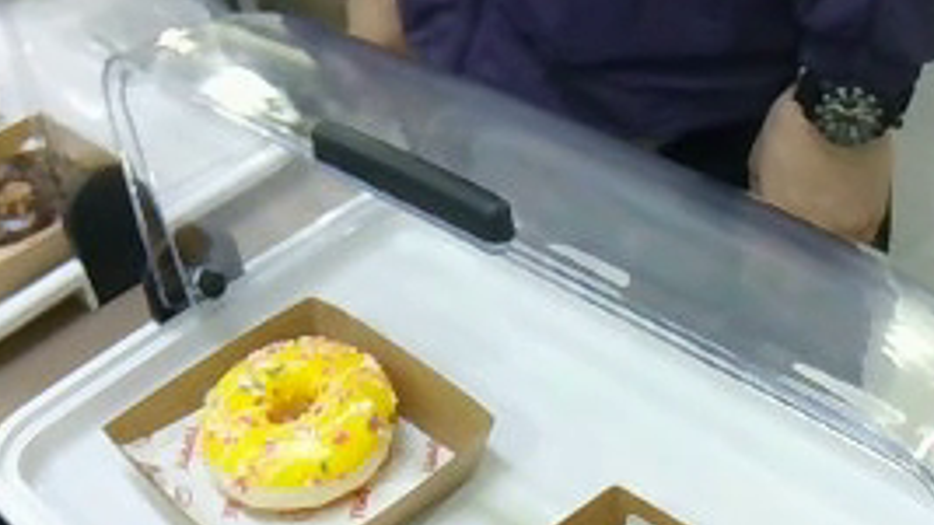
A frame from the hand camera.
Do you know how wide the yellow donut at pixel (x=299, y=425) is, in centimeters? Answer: 8.9 cm
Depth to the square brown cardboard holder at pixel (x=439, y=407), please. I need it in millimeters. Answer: 582 mm
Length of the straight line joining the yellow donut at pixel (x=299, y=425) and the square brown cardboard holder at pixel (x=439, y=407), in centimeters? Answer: 6.5 cm
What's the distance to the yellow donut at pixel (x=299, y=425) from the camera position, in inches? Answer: 22.2 in
